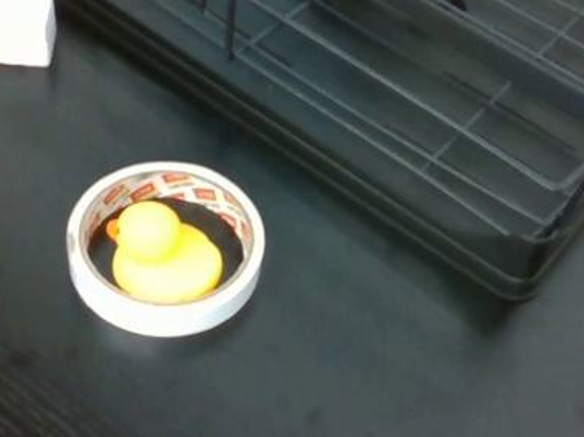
**Question:** Suppose the length of the tape roll minus the length of the yellow duck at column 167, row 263 came out below zero. Must something have gone wrong?
**Answer:** yes

**Question:** Shooting from very close at one fixed distance, which of the yellow duck or the tape roll would need more photos stitched together to cover all of it?
**Answer:** the tape roll

